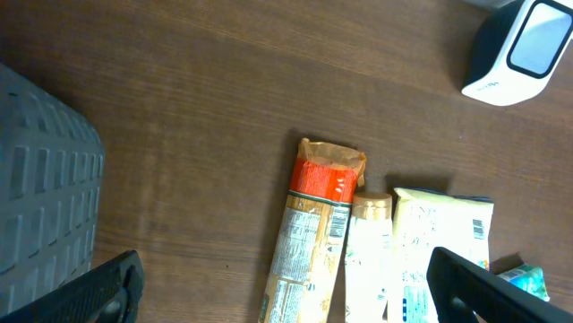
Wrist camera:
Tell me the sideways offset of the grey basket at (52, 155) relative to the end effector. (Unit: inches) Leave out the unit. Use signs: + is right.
-6.0

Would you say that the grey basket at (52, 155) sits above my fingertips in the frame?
yes

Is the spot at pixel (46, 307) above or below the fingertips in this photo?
below

